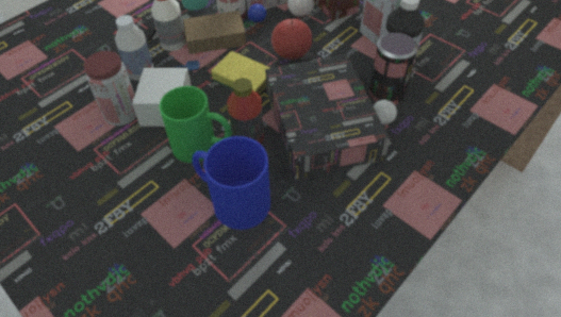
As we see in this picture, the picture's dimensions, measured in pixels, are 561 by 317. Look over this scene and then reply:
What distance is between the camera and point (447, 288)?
4.532 ft

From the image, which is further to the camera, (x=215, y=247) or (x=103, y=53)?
(x=103, y=53)

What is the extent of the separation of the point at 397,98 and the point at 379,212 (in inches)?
8.97

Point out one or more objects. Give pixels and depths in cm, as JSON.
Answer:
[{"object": "mug", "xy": [190, 129], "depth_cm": 74.5}, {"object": "bottle", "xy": [132, 47], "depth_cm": 86.7}]

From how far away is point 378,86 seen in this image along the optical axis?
85.3 cm

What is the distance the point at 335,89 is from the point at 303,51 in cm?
14.2

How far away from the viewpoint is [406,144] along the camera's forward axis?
2.724ft

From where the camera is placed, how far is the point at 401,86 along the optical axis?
84.3 centimetres

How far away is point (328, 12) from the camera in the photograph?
1031 mm

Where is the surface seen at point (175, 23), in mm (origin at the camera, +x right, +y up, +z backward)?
(-210, 268, -936)

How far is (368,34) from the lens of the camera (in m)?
0.985

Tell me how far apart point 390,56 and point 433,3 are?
36.4cm

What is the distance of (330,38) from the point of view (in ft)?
3.273

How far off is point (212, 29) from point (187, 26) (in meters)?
0.054

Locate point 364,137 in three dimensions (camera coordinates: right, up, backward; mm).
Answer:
(133, 33, -765)

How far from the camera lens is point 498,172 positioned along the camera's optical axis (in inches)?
63.22
